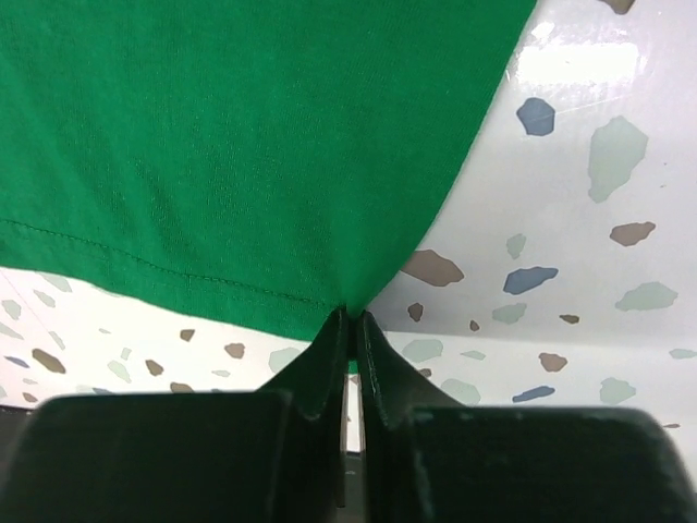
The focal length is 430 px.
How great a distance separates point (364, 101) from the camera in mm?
102

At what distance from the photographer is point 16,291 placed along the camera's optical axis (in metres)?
0.17

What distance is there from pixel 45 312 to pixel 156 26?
14.0 cm

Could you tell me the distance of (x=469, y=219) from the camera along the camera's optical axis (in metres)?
0.12

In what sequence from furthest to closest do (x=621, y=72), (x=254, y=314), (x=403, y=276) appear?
(x=254, y=314) → (x=403, y=276) → (x=621, y=72)

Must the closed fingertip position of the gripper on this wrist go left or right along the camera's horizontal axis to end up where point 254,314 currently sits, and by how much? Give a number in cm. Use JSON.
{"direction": "left", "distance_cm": 3.6}

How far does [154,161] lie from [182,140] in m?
0.01

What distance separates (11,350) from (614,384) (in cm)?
26.6

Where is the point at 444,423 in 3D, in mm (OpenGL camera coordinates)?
(7, -12, -32)

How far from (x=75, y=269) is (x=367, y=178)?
0.384ft

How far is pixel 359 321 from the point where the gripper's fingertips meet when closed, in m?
0.02

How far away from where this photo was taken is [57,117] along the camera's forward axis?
0.12 meters

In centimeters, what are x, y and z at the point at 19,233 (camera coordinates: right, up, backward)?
(-11.9, 1.2, -14.9)

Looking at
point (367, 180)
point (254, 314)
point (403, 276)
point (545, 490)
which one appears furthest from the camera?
point (254, 314)

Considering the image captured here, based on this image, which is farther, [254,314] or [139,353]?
[139,353]

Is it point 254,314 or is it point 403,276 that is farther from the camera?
point 254,314

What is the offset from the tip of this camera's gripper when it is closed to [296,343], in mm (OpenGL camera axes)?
(-22, -11, -16)

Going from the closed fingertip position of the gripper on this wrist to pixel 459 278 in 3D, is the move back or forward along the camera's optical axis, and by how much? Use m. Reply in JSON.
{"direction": "back", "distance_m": 0.018}

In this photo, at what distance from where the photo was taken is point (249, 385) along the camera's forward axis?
0.621 ft

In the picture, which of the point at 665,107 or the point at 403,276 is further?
the point at 403,276

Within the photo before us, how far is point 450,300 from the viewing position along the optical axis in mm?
137

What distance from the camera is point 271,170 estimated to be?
11.8 centimetres

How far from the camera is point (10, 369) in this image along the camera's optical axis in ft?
0.72

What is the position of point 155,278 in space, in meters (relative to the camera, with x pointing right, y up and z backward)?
(-0.072, -0.004, -0.152)

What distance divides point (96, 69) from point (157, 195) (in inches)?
1.43

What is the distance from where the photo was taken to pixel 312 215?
0.12 m

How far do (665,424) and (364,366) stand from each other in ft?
0.45
